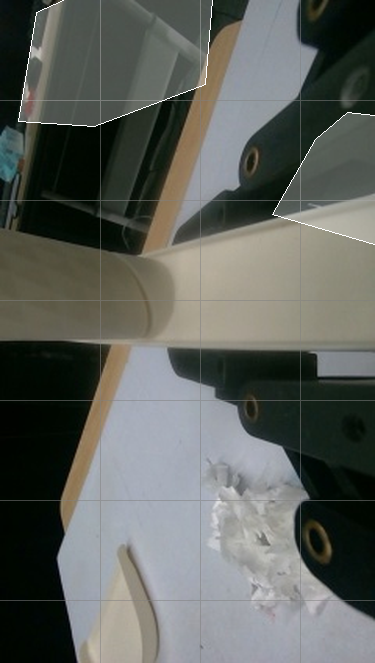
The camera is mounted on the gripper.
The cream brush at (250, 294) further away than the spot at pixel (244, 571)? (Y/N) N
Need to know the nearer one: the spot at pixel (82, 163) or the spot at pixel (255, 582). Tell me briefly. The spot at pixel (255, 582) is closer to the camera.
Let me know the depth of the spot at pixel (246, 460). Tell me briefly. The camera is 25.9 cm from the spot at pixel (246, 460).
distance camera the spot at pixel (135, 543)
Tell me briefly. The spot at pixel (135, 543) sits about 37.6 cm away.
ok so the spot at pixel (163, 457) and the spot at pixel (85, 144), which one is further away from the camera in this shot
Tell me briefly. The spot at pixel (85, 144) is the more distant one.
